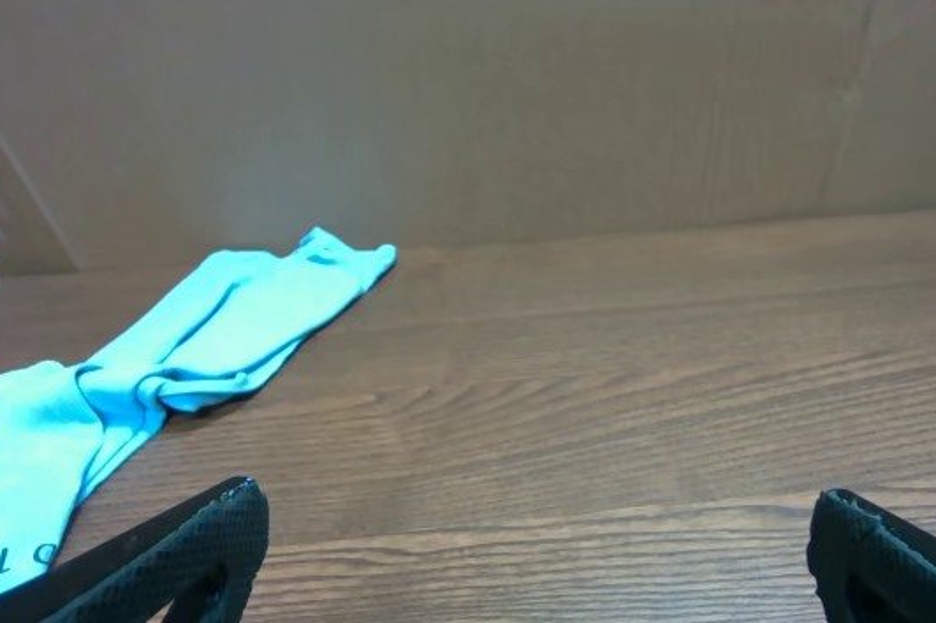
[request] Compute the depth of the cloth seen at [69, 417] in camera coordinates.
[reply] About 35.5 cm.
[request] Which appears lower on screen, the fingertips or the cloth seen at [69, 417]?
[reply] The fingertips are lower in the 2D image.
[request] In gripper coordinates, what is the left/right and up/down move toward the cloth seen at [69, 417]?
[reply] Move the gripper 29.7 cm left and 14.6 cm down.
